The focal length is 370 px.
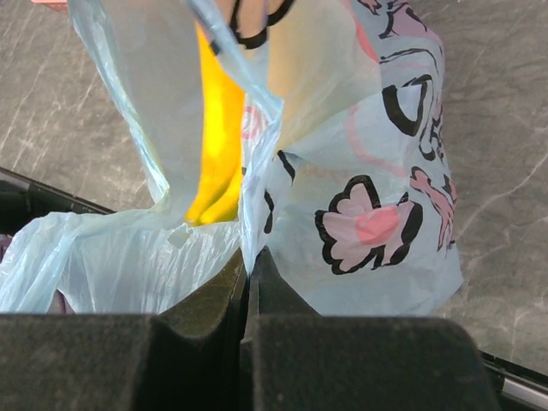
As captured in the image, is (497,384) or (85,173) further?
(85,173)

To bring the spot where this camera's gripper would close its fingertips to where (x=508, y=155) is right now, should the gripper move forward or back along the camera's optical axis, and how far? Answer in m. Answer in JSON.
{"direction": "forward", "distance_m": 0.140}

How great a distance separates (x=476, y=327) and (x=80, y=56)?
60.6cm

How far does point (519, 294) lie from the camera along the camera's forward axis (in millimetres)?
277

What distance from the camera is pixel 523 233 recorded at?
279 mm

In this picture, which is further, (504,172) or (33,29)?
(33,29)

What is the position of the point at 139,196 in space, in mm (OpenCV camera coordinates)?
(-167, -11, 460)

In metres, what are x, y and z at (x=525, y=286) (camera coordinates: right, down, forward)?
(0.186, 0.060, 0.276)

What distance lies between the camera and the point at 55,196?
0.532 m

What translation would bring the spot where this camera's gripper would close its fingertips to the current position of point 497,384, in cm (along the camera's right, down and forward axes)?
(17.4, 11.5, 12.6)

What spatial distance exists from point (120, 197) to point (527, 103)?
44.4 cm

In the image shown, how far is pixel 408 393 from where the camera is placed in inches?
1.14

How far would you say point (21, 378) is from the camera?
0.096ft

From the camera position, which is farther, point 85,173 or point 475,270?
point 85,173

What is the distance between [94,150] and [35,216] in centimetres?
13.8

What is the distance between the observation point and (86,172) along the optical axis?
51.3 centimetres

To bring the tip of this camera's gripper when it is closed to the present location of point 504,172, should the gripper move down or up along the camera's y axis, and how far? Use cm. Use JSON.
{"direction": "up", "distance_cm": 4.4}

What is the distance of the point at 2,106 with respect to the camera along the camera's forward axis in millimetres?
632

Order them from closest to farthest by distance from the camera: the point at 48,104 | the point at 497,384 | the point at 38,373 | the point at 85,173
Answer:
the point at 38,373
the point at 497,384
the point at 85,173
the point at 48,104

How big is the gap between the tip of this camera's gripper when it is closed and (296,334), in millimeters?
118

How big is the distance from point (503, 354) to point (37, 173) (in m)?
0.632

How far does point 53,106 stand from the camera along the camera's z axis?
0.563 m

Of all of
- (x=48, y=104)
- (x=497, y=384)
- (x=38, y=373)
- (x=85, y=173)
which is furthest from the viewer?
(x=48, y=104)

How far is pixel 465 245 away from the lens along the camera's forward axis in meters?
0.295

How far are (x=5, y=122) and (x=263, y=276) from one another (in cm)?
70.8

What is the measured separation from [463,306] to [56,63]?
63.7 cm

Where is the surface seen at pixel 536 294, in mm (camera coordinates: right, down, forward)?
(192, 65, 272)
